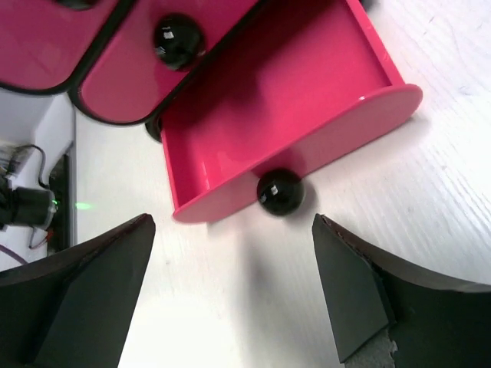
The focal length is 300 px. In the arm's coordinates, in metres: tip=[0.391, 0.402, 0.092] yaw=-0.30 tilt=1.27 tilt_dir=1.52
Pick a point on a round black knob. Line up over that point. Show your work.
Round black knob: pixel (178, 36)
Where the gripper would land: (301, 237)
Error right in the picture ≈ -0.014 m
Error up in the picture ≈ 0.098 m
Picture right, in the arm's axes = (cos(yaw), sin(yaw)) = (cos(-0.30), sin(-0.30)) = (0.955, -0.296)
Picture up, in the arm's axes = (-sin(yaw), cos(yaw)) = (0.296, 0.955)
Move = error right * picture right + error up * picture up = -0.014 * (0.955, -0.296) + 0.098 * (0.296, 0.955) = (0.016, 0.098) m
Target = tip + move = (0.391, 0.402) + (0.016, 0.098) = (0.407, 0.500) m
Distance to move = sqrt(0.016^2 + 0.098^2) = 0.099 m
Lined up before moving (within 0.02 m)? 0.099 >= 0.02, so no
